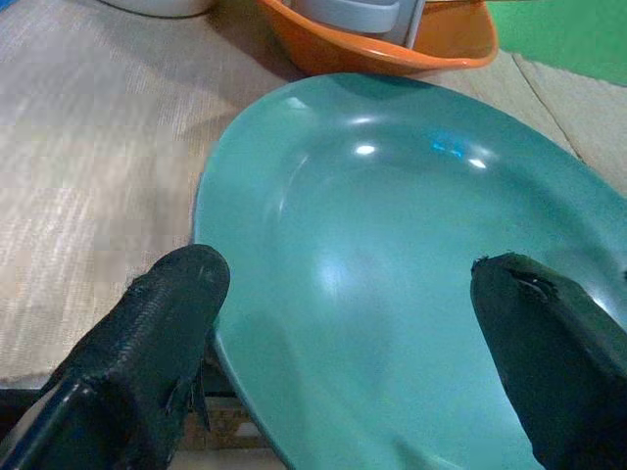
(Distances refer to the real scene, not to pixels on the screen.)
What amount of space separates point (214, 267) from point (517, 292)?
0.065 meters

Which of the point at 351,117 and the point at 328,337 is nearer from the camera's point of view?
the point at 328,337

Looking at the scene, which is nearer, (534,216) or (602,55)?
(534,216)

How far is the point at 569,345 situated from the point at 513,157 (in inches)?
7.75

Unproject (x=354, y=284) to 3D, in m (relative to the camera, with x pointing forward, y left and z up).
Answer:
(0.163, -0.015, -0.020)

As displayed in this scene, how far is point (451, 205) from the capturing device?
21.7cm

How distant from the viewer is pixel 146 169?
0.181 m

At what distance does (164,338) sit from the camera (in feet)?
0.226

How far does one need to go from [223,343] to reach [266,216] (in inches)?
2.47

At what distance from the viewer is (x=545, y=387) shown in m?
0.071

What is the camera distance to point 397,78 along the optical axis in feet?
0.725

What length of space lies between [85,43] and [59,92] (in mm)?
46

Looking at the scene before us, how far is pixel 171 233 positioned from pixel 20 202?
0.190 feet

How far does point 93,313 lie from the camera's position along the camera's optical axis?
13.7 centimetres

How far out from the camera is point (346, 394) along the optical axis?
131 millimetres

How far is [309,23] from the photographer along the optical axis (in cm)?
19.3

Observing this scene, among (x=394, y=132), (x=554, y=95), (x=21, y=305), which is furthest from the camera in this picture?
(x=554, y=95)

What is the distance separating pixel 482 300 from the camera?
94 millimetres

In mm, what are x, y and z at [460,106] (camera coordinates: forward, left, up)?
(235, -83, 75)

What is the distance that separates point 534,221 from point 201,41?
22.9cm

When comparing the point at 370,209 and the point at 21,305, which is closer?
the point at 21,305

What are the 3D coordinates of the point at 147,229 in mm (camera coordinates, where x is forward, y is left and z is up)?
(162, 69, 2)

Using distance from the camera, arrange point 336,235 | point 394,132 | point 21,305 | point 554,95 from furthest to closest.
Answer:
point 554,95, point 394,132, point 336,235, point 21,305
